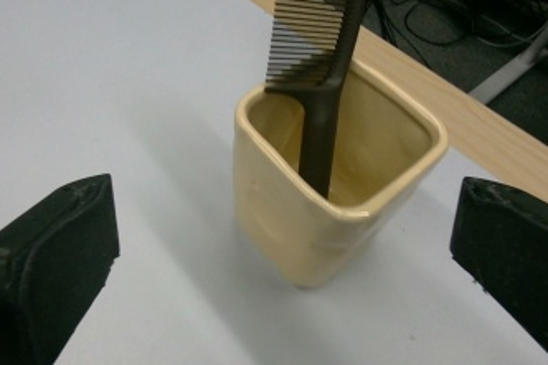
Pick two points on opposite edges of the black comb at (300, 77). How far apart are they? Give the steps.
Physical size ≈ 3.8 cm
Edge pixels: (268, 74), (342, 82)
Apparent size = √((342 - 268)² + (82 - 74)²) = 74 px
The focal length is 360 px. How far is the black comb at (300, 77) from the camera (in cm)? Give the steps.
Distance from the camera = focal length × physical size / apparent size = 360 × 3.8 / 74 = 18.5 cm
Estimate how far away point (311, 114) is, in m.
0.185
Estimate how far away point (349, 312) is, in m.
0.224
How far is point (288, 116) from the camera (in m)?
0.204
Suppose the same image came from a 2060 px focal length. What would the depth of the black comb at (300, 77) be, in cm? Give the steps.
Distance from the camera = focal length × physical size / apparent size = 2060 × 3.8 / 74 = 105.8 cm
